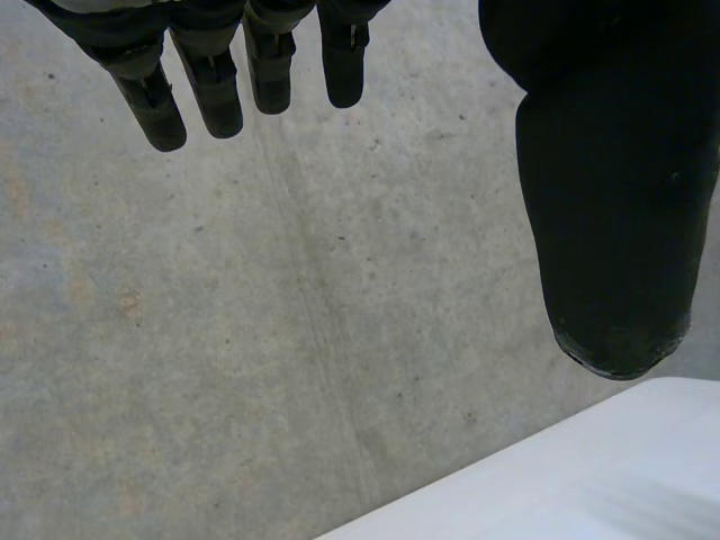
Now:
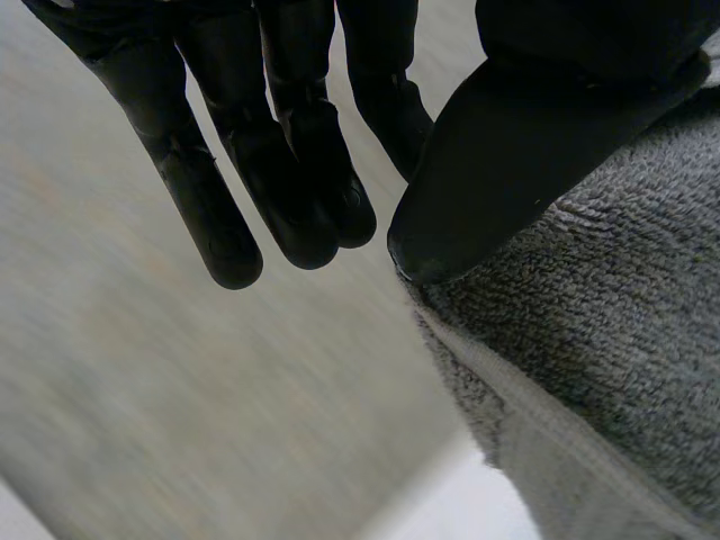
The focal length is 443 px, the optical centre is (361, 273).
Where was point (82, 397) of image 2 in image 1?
out of view
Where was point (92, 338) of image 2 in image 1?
out of view
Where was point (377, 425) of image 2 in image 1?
[208, 506]
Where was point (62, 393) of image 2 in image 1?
out of view
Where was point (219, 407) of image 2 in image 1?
[72, 436]
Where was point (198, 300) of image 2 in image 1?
[100, 334]
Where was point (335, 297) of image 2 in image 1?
[221, 376]
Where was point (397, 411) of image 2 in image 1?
[232, 499]
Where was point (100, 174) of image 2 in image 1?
[69, 198]
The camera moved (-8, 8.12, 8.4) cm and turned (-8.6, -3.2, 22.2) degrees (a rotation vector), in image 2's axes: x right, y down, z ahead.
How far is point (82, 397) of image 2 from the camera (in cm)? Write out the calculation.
In image 1: out of view, so can't triangulate
Estimated depth ≈ 51.0 cm
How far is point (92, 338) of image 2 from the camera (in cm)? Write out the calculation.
In image 1: out of view, so can't triangulate
Estimated depth ≈ 51.7 cm
